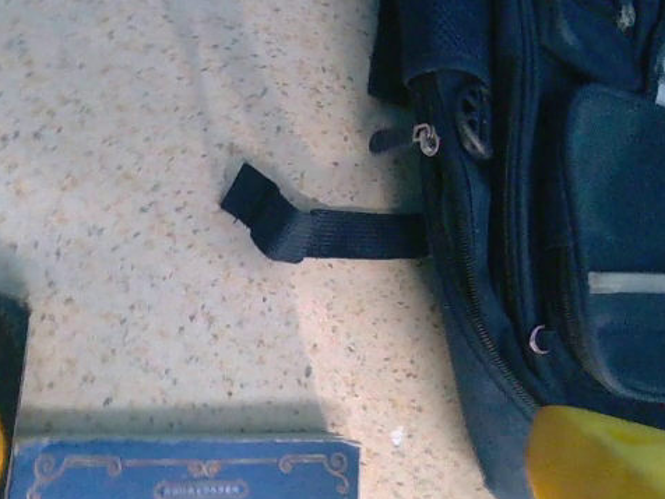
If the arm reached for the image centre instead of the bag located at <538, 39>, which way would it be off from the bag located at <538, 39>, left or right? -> Left.
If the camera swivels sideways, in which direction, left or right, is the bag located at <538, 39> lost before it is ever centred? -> Left.
